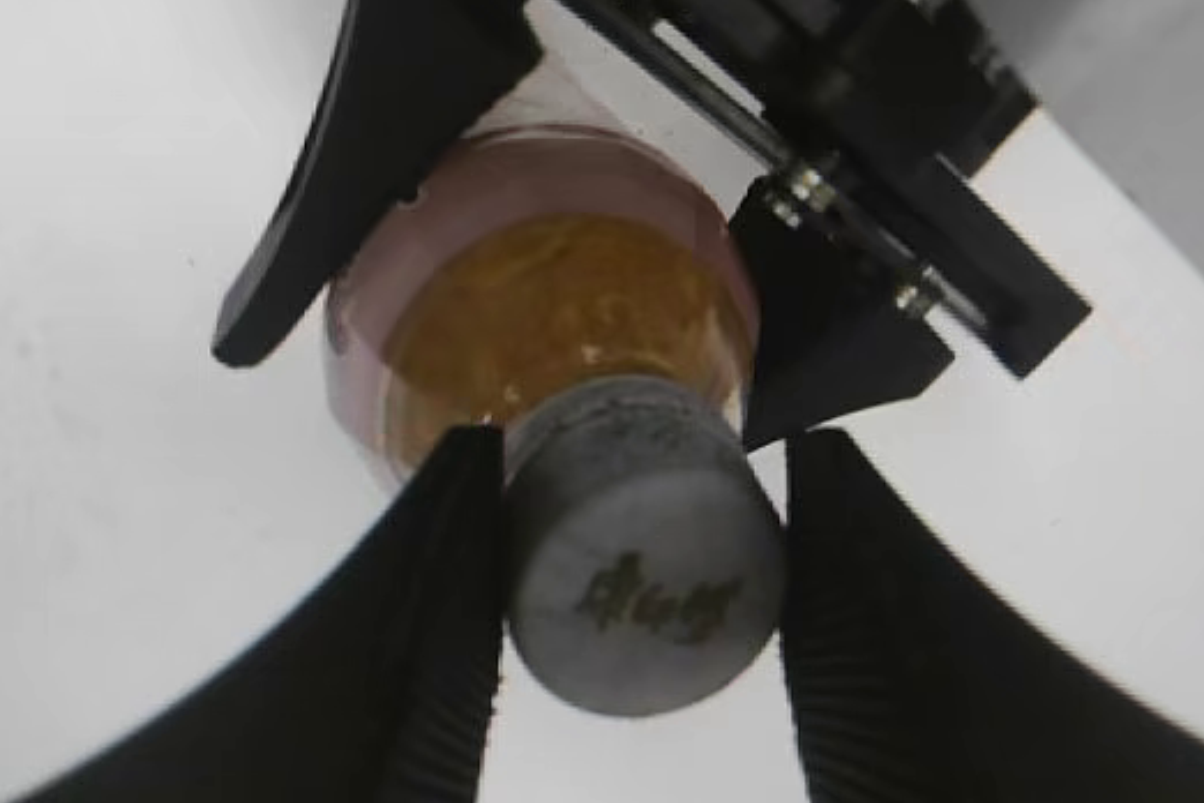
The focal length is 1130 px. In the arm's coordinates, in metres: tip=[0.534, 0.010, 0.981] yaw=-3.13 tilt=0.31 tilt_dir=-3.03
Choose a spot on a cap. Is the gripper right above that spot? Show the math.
Cap: at (640, 571)
Spot straight below the gripper: (650, 517)
Error right in the image ≈ -0.006 m
Error up in the image ≈ 0.005 m (measured in the arm's xy plane; from this camera angle, the point appears below the landing spot)
Image right, in the arm's axes = (cos(yaw), sin(yaw)) = (cos(-3.13), sin(-3.13)) = (-1.000, -0.012)
Image up, in the arm's axes = (-sin(yaw), cos(yaw)) = (0.012, -1.000)
Move = error right × image right + error up × image up = -0.006 × (-1.000, -0.012) + 0.005 × (0.012, -1.000) = (0.006, -0.005) m
New position = tip + move = (0.534, 0.010) + (0.006, -0.005) = (0.540, 0.005) m
Distance to move = √(0.006² + (-0.005)²) = 0.008 m
Lined up (within 0.02 m)? 0.008 < 0.02, so yes
